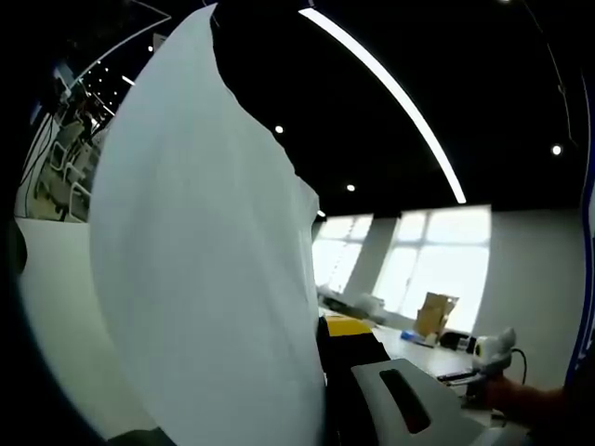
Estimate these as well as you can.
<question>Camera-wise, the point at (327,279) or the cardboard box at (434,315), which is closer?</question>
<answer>the cardboard box at (434,315)</answer>
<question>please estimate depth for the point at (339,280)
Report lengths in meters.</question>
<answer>3.753 meters</answer>
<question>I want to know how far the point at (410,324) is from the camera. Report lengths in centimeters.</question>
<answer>217.7 centimeters</answer>
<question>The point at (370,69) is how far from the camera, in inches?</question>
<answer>49.2 inches</answer>
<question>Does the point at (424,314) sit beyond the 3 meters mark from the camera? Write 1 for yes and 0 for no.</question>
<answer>0</answer>
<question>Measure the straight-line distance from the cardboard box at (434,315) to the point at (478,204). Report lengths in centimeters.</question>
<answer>193.9 centimeters</answer>
